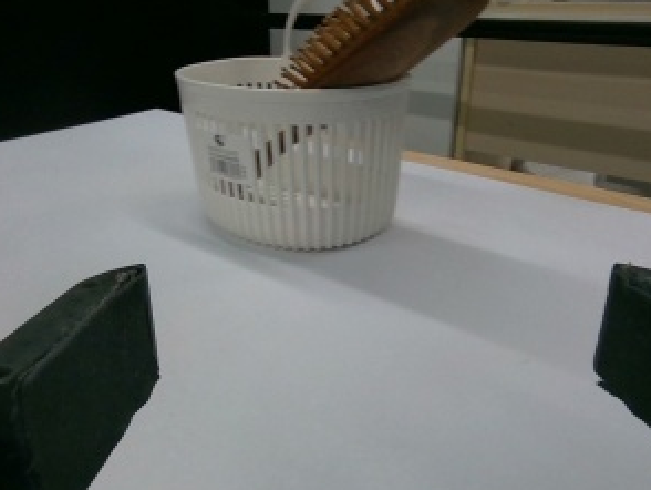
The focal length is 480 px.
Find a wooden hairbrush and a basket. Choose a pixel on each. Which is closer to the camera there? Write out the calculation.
Wooden hairbrush: pixel (390, 25), depth ~ 22.5 cm
Basket: pixel (297, 149), depth ~ 27.4 cm
Comparison: 22.5 < 27.4
Answer: wooden hairbrush
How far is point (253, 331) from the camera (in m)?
0.238
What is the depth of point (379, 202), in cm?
31.2
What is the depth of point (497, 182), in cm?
42.0
